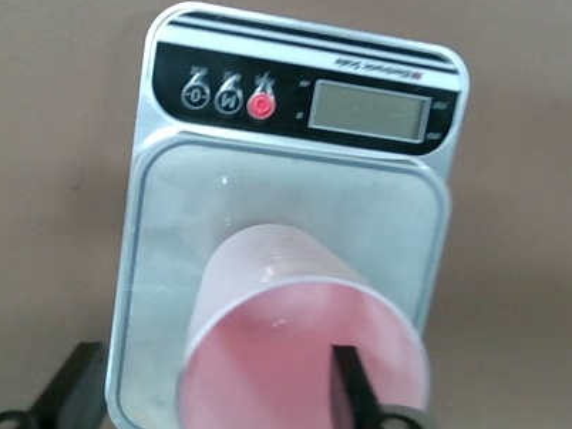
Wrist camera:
to point at the grey kitchen scale at (283, 184) how must the gripper move in left right and up down
Report lengths in millimeters. A rough figure will do. Just the number. Count right and up as positive.
24, 45
distance gripper fingertips→the pink cup at (299, 382)? Report lengths in millimeters. A rough figure will do. Just the number.
67
By how much should the gripper move forward to bring its tips level with the grey kitchen scale at (283, 184)? Report lengths in millimeters. A rough figure will do. Just the number.
80
